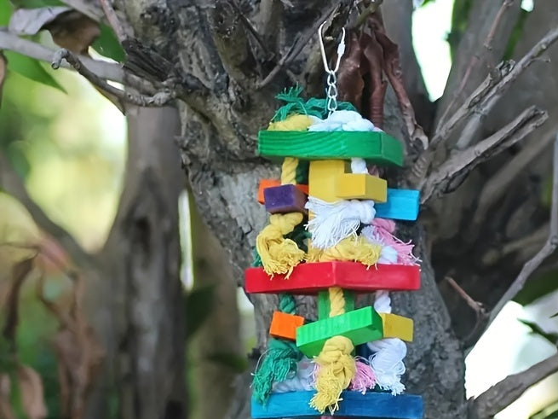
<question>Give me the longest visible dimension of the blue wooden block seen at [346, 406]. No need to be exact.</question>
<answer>about 108 millimeters</answer>
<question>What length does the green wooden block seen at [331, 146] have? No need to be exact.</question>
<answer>about 91 millimeters</answer>
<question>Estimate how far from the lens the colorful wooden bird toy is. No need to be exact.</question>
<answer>about 808 millimeters</answer>
